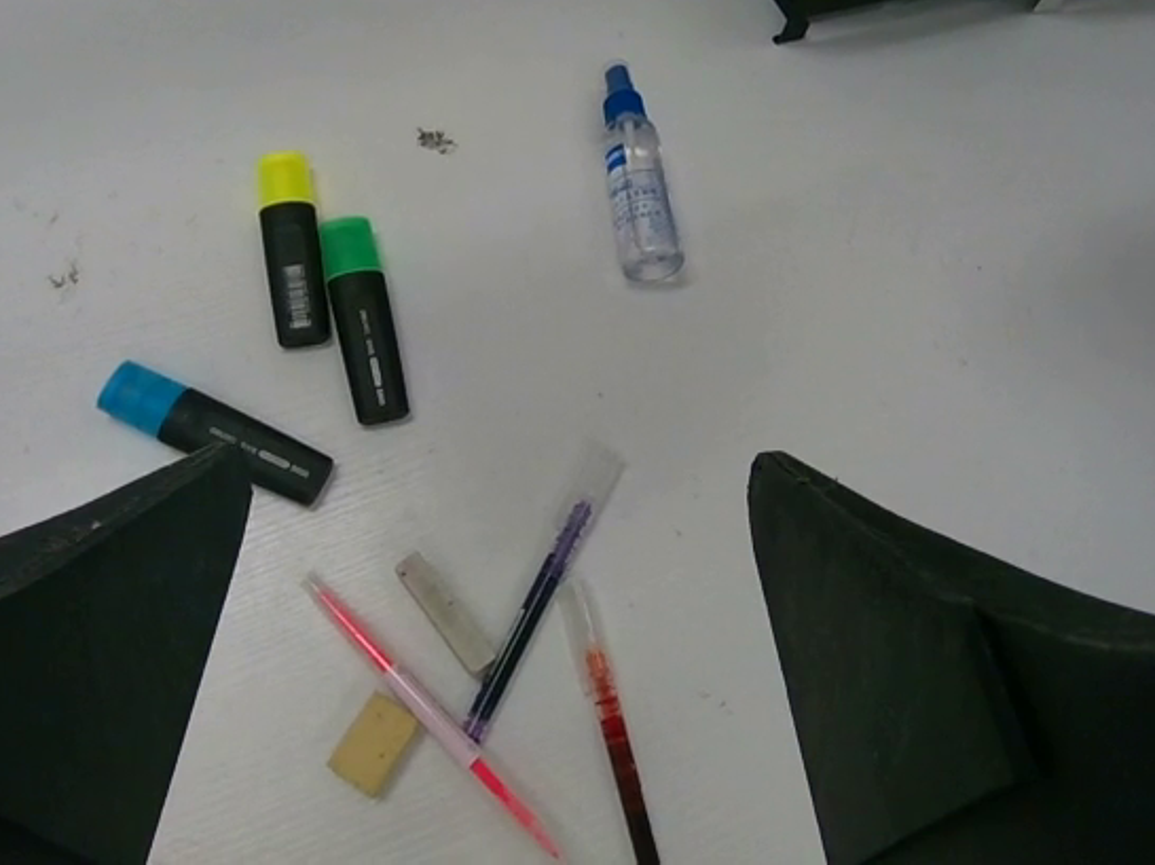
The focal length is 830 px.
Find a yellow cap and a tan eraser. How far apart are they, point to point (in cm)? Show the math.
Yellow cap: pixel (286, 176), depth ~ 41.4 cm
Tan eraser: pixel (367, 758), depth ~ 31.3 cm
Gap across the image ~ 25.2 cm
Depth gap = 41.4 - 31.3 = 10.1 cm
Total distance = sqrt(gap across the image**2 + depth gap**2) = sqrt(25.2**2 + 10.1**2) = 27.1 cm
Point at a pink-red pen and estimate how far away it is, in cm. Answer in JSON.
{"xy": [409, 690], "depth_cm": 32.3}
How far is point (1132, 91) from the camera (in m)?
0.518
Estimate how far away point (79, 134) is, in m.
0.431
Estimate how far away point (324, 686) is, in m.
0.332
